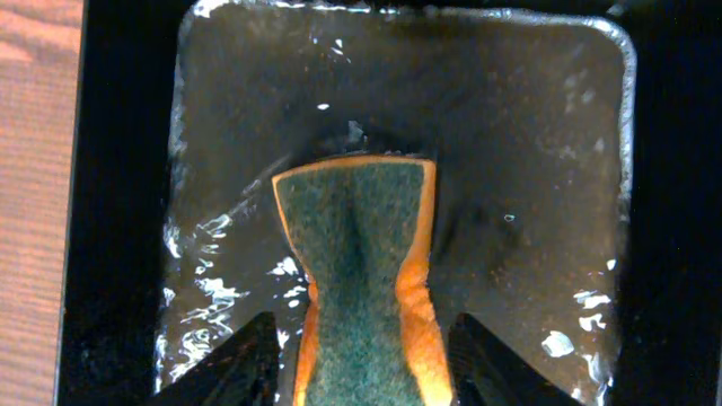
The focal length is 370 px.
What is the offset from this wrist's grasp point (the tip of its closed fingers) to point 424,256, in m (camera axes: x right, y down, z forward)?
(0.019, -0.018, 0.016)

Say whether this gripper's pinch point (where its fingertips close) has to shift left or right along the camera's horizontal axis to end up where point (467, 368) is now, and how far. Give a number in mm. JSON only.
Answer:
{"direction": "right", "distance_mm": 23}

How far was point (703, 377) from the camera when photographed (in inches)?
3.98

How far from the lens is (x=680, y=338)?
0.356 feet

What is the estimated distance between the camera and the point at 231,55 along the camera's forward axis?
0.463 ft

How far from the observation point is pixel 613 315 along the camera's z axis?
0.133 metres

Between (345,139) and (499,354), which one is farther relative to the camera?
(345,139)

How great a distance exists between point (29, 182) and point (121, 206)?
0.060 meters

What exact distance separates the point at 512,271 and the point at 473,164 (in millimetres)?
43

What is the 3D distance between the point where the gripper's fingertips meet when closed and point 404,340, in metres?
0.017

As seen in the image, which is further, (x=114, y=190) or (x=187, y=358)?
(x=187, y=358)

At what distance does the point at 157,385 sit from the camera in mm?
143

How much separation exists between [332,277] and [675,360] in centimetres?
10.6

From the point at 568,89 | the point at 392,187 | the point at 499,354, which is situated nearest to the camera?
the point at 499,354

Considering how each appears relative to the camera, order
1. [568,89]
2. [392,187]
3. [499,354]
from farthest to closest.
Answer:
[568,89], [392,187], [499,354]

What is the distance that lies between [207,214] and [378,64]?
0.088 meters

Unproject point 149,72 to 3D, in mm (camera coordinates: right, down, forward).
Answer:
(-75, -46, 127)

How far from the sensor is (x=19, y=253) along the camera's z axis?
0.483 feet

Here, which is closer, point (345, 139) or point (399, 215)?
point (399, 215)

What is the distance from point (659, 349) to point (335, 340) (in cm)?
10.3

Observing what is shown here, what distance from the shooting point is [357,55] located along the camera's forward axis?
0.139 meters

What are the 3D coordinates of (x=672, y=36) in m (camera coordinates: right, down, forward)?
(0.101, -0.055, 0.119)

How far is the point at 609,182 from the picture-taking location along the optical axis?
13.4 cm

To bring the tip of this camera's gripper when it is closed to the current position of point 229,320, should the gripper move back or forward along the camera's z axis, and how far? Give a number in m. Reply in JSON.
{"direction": "forward", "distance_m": 0.047}

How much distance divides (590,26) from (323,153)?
0.109 m

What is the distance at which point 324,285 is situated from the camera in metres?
0.108

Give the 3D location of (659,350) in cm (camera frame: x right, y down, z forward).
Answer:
(9.4, 4.6, 11.5)
